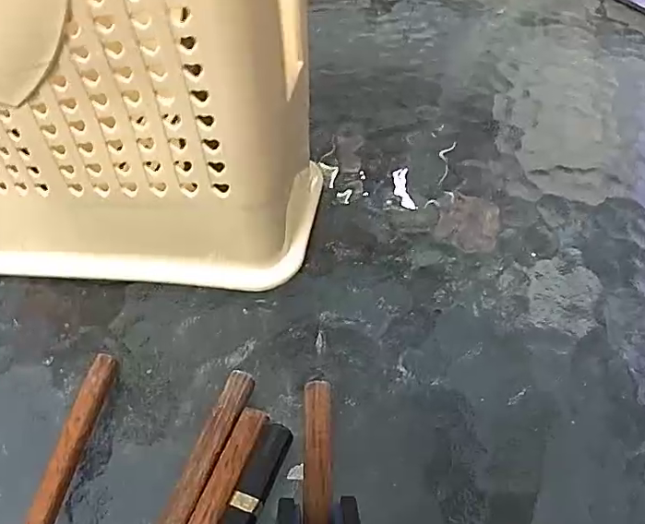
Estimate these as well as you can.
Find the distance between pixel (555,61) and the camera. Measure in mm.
About 281 millimetres

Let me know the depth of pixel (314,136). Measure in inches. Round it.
About 9 inches

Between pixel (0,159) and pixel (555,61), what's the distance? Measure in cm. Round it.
About 27 centimetres

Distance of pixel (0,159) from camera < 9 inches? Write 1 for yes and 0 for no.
1

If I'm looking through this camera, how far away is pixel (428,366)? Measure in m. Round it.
About 0.15 metres

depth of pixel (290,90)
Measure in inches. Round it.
About 6 inches

